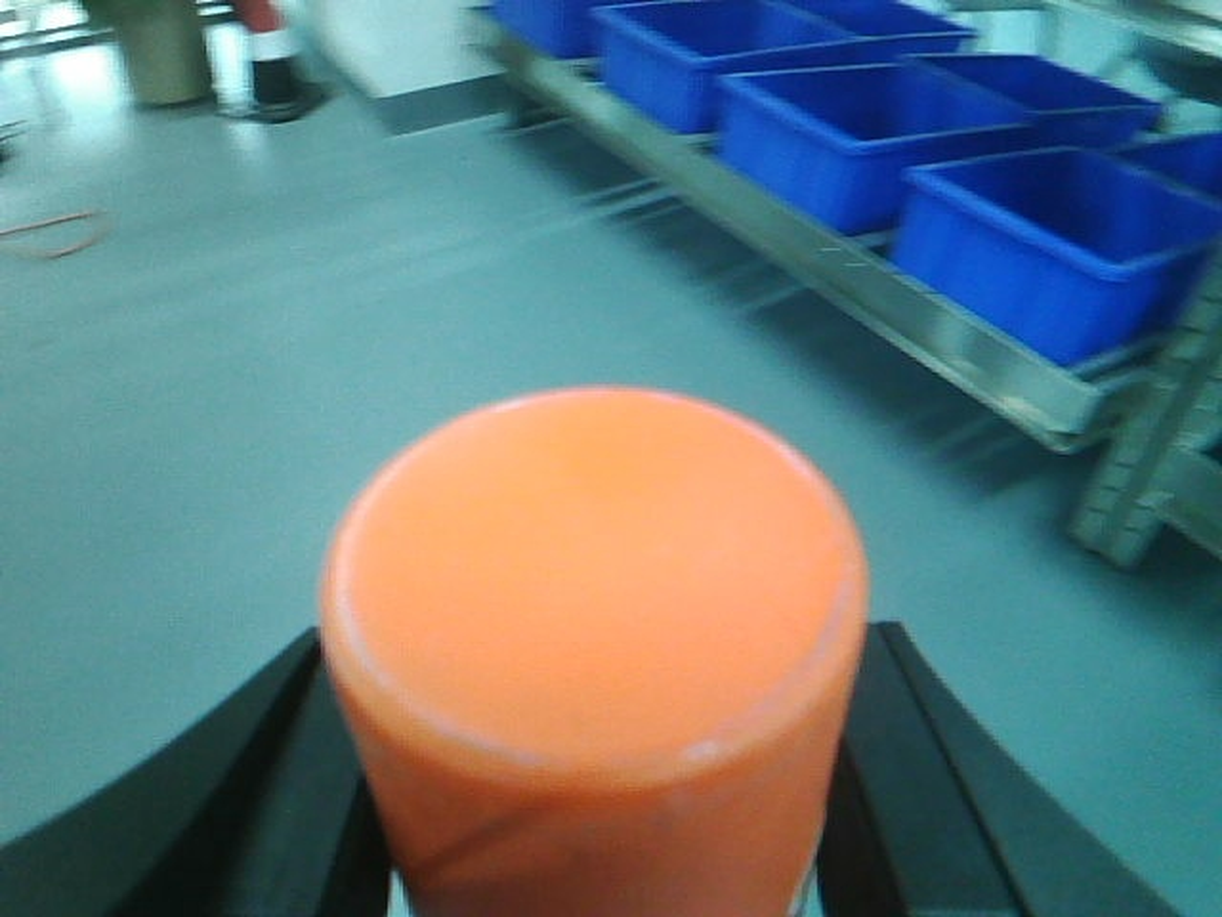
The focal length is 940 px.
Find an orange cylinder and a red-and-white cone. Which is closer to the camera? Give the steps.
Orange cylinder: pixel (596, 591), depth ≈ 8.7 cm
Red-and-white cone: pixel (281, 96), depth ≈ 258.4 cm
Depths: 8.7 < 258.4
Closer to the camera: orange cylinder
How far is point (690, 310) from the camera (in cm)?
200.8
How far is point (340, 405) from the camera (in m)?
1.786
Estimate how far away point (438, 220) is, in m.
2.281
